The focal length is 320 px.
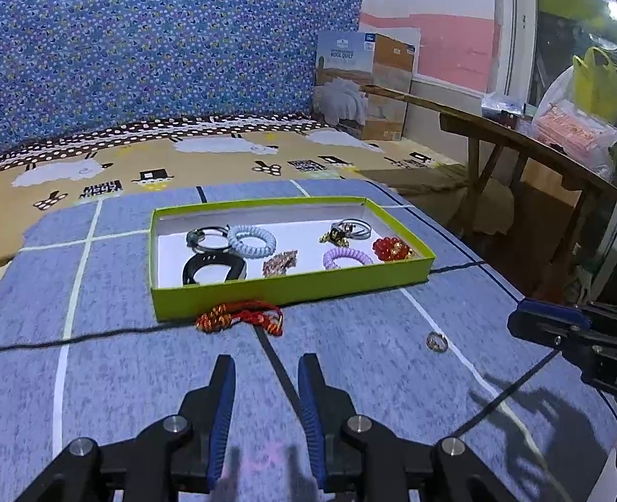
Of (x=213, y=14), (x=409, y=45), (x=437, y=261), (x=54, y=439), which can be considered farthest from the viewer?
(x=409, y=45)

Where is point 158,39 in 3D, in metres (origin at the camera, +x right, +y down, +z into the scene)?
(-0.596, -0.941, 1.018)

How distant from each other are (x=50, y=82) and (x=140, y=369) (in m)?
1.397

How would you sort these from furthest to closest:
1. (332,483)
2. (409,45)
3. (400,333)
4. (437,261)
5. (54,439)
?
1. (409,45)
2. (437,261)
3. (400,333)
4. (54,439)
5. (332,483)

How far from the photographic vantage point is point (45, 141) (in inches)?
37.09

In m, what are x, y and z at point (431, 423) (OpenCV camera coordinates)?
(0.089, 0.115, 0.182)

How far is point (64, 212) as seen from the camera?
0.360 meters

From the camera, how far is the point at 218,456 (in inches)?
2.73

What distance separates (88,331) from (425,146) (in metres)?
1.569

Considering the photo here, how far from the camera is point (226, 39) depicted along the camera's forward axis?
117.8 cm

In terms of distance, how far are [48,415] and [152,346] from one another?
96mm

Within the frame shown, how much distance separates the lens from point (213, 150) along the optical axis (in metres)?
0.937

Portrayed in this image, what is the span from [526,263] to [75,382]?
1.446 metres

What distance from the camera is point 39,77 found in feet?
2.602

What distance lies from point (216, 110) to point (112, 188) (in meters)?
0.912

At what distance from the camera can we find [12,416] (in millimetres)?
115

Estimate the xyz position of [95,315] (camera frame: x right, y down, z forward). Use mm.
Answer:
(-176, 51, 214)

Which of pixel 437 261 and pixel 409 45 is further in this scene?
pixel 409 45

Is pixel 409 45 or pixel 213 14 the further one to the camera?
pixel 409 45

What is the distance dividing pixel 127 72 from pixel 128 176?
0.745 meters

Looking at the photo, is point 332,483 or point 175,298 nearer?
point 332,483

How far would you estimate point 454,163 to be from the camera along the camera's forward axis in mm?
1251

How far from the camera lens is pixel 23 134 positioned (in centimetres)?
86.2
